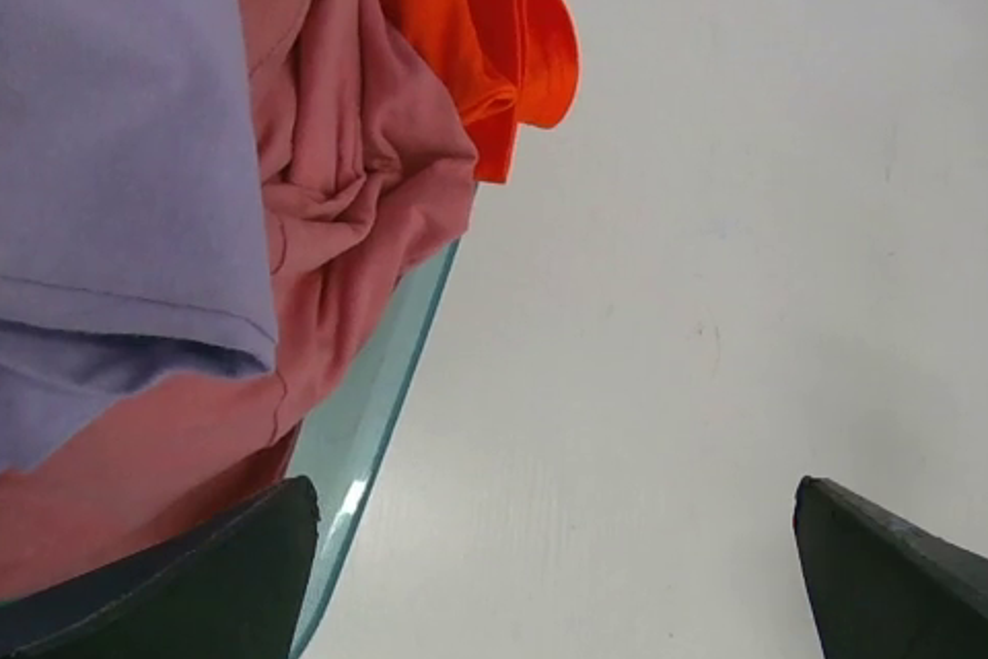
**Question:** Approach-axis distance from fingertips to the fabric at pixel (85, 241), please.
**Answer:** Moving straight along its axis, the tool tip reaches the level of the fabric at pixel (85, 241) after 1.9 in.

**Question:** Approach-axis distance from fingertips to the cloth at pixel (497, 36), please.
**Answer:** Moving straight along its axis, the tool tip reaches the level of the cloth at pixel (497, 36) after 8.4 in.

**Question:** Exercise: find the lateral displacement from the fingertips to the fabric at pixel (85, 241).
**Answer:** Laterally, the fabric at pixel (85, 241) lies away from the gripper tips by 3.8 in left.

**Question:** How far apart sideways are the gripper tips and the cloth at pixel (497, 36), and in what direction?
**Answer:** The horizontal offset in the image from the tool tip to the cloth at pixel (497, 36) is 0.9 in left.

